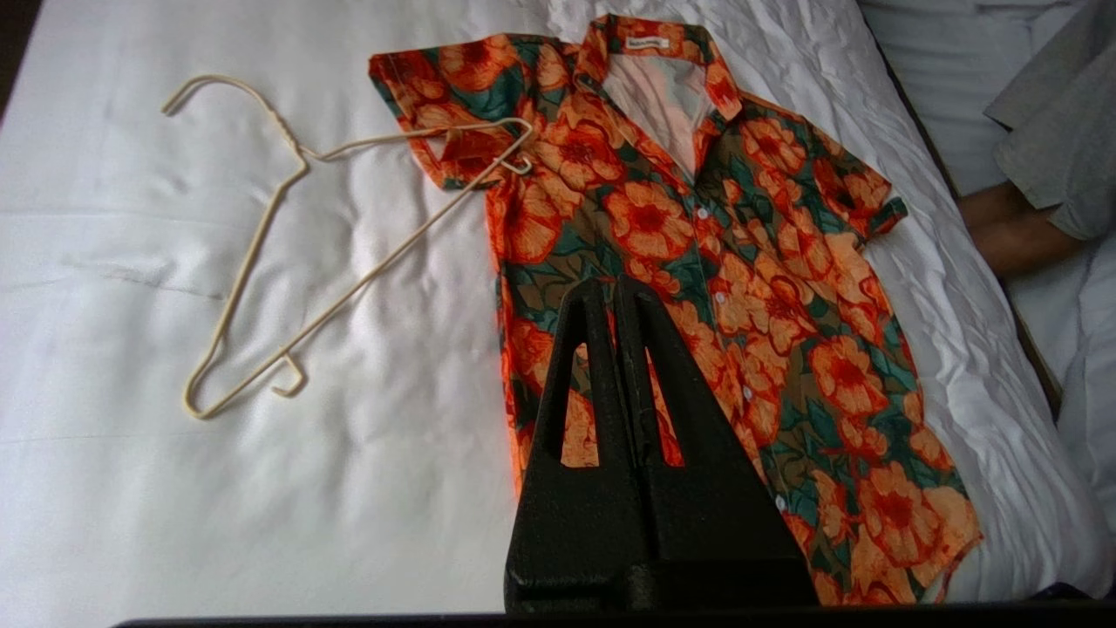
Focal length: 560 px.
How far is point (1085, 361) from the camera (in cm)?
115.0
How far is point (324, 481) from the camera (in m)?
0.378
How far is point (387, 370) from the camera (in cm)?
42.4
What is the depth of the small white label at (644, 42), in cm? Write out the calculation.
True span ~ 5.9 cm
Edge pixels: (626, 43), (669, 41)
Span in pixels = sqrt((669 - 626)**2 + (43 - 41)**2) = 43 px
Depth = focal length * true span / span in pixels = 560 * 5.9 / 43 = 76.8 cm
